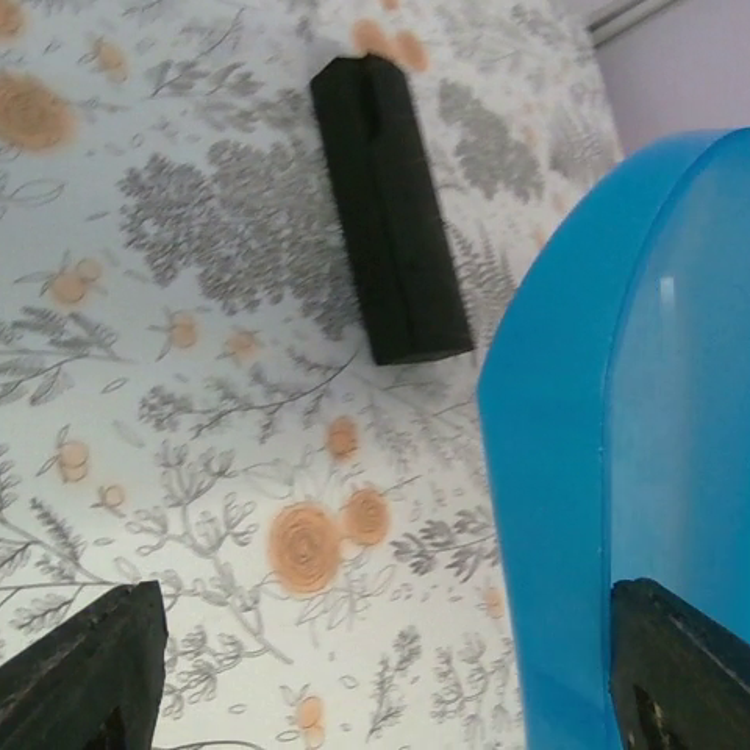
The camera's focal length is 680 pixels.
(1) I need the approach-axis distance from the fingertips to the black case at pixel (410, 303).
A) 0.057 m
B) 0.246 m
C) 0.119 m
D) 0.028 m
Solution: B
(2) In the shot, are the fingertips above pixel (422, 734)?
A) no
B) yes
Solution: B
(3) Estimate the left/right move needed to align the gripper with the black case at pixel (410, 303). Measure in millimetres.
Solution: Right: 14 mm.
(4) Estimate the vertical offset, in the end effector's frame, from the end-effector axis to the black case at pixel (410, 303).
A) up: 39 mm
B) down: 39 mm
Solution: B
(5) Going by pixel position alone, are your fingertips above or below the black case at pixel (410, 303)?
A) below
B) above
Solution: A
